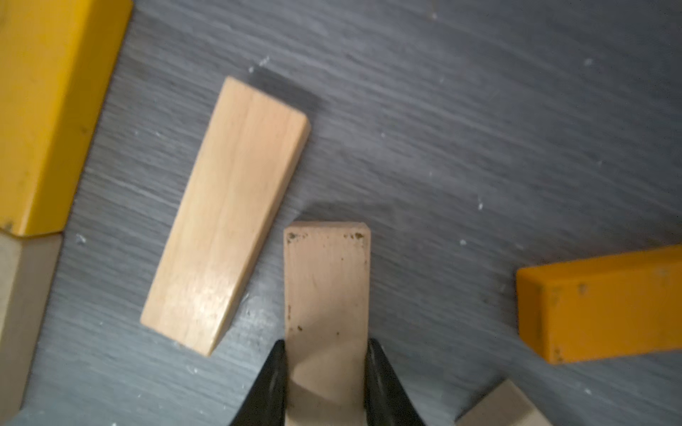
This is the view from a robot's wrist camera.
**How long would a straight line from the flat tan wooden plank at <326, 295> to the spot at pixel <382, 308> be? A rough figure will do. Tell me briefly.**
Roughly 3 centimeters.

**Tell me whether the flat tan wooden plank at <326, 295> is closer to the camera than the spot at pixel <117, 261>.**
yes

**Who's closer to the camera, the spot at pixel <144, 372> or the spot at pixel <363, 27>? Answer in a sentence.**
The spot at pixel <363, 27> is nearer the lens.

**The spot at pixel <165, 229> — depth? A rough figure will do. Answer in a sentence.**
The camera is 10 centimeters from the spot at pixel <165, 229>.

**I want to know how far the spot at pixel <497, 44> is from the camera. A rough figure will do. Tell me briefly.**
8 centimeters from the camera.

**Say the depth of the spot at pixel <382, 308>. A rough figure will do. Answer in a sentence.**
The spot at pixel <382, 308> sits about 10 centimeters away.

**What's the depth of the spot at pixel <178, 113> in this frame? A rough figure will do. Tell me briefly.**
9 centimeters or so.

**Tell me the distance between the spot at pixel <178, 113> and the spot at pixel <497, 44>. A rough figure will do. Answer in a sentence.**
I'd say 12 centimeters.

